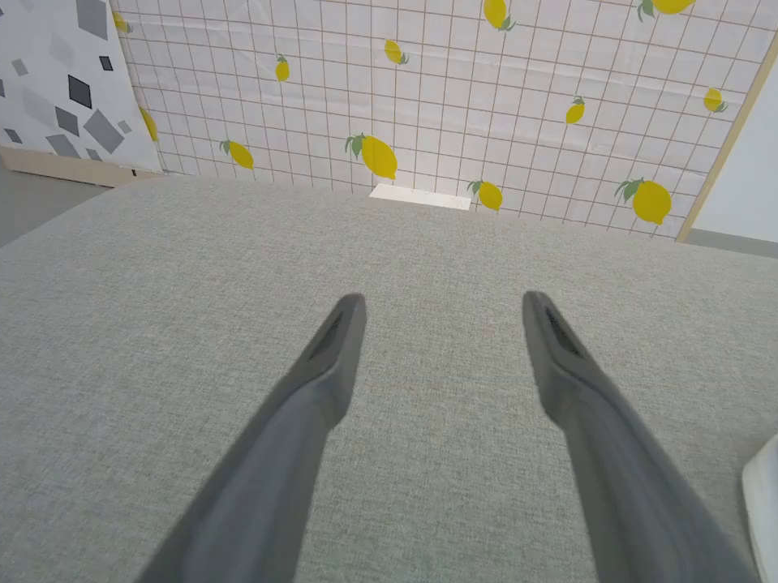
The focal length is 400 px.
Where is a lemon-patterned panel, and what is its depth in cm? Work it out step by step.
Position in the image: (438, 96)
Edges: (152, 119), (739, 119)
Size in pixels = 739 − 152 = 587 px
True size ≈ 119.2 cm
Depth = focal length × true size / size in pixels = 400 × 119.2 / 587 = 81.2 cm
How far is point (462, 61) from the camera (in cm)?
71.8
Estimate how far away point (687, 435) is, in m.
0.203
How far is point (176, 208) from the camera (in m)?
0.361
